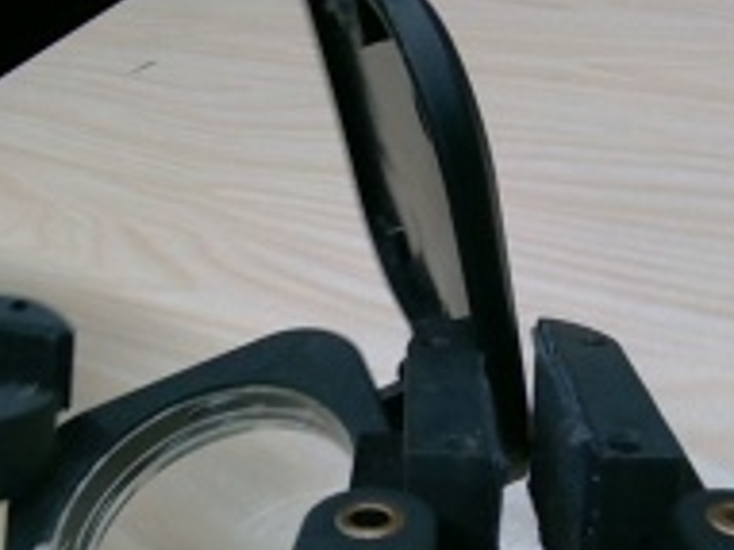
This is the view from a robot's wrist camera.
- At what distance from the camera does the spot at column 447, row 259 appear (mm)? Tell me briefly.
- I'd estimate 113 millimeters.
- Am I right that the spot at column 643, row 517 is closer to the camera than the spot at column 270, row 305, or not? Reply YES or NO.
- YES
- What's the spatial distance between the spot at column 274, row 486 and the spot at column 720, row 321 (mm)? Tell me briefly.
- Straight line: 148 millimeters.
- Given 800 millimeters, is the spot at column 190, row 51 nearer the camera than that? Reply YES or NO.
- YES
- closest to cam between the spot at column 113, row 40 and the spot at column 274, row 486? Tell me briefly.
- The spot at column 274, row 486 is closer to the camera.
